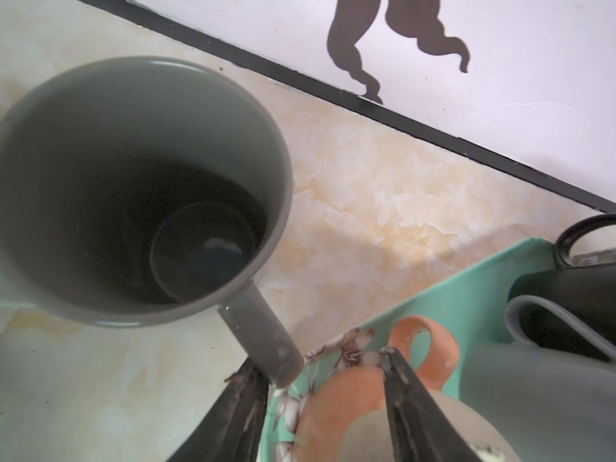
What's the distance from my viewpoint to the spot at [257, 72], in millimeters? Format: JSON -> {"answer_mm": 233}
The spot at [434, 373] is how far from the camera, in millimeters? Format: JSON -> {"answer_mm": 139}
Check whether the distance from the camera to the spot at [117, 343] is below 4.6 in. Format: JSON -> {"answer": false}
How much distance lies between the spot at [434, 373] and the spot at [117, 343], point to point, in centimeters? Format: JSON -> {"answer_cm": 18.0}
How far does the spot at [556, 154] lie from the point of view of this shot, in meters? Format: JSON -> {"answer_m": 0.294}
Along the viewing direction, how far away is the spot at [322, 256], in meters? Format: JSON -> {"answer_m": 0.201}
